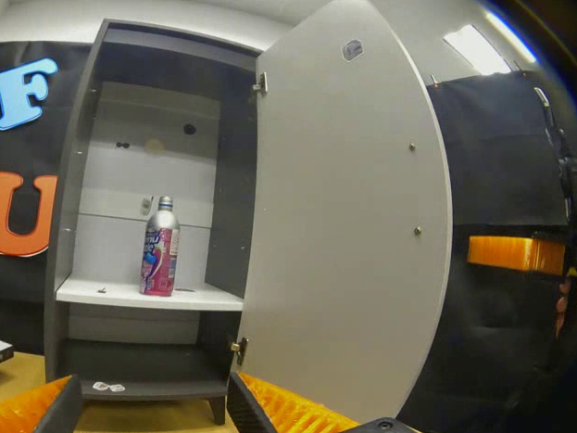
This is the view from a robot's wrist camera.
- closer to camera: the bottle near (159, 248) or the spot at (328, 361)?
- the spot at (328, 361)
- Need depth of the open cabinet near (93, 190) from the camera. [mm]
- 582 millimetres
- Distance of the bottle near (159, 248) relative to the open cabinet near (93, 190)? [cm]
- 30.5 centimetres
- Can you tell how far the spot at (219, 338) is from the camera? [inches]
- 22.4 inches
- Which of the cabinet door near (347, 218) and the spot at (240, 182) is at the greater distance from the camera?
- the spot at (240, 182)
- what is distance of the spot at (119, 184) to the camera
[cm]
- 62.1 centimetres
